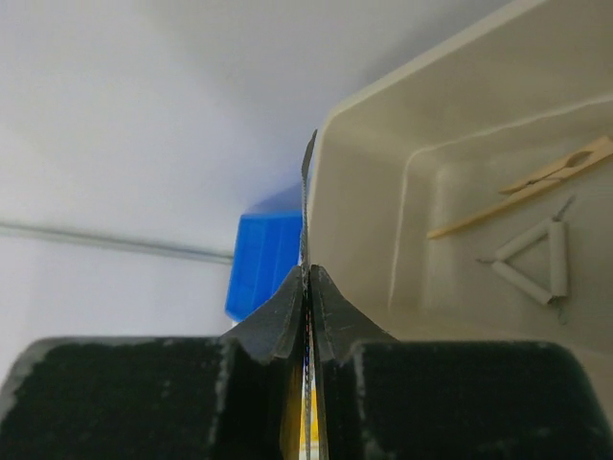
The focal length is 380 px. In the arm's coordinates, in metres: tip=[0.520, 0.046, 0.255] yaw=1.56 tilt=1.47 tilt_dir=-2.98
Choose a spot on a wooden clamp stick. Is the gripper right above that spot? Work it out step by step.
Wooden clamp stick: at (588, 157)
Spot straight below the gripper: (606, 334)
Gap right in the picture ≈ 0.034 m, after correcting for the viewing angle (in raw pixels, the point is left of the landing spot)
Gap up in the picture ≈ 0.122 m
Picture right, in the arm's axes = (cos(yaw), sin(yaw)) = (cos(1.56), sin(1.56)) = (0.011, 1.000)
Picture up, in the arm's axes = (-sin(yaw), cos(yaw)) = (-1.000, 0.011)
Move = gap right * picture right + gap up * picture up = 0.034 * (0.011, 1.000) + 0.122 * (-1.000, 0.011) = (-0.122, 0.035) m
Target = tip + move = (0.520, 0.046) + (-0.122, 0.035) = (0.398, 0.081) m
Length of the move = sqrt((-0.122)^2 + 0.035^2) = 0.127 m
Lined up (within 0.02 m)? 0.127 >= 0.02, so no
